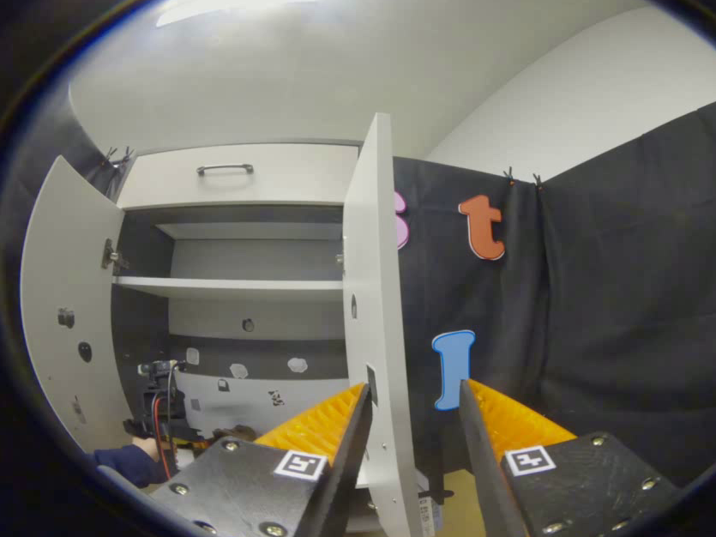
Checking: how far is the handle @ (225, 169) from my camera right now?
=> 444mm
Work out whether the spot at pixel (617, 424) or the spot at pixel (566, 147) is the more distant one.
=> the spot at pixel (566, 147)
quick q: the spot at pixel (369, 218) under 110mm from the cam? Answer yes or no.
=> no
